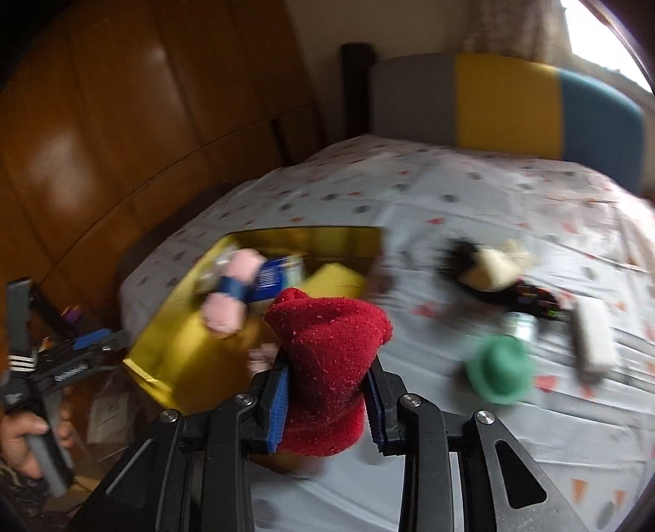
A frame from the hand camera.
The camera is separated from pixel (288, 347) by 10 cm.
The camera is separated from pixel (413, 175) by 49 cm.
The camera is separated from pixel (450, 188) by 44 cm.
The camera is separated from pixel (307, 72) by 108 cm.
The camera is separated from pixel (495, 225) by 34 cm.
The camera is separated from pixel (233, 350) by 28 cm.
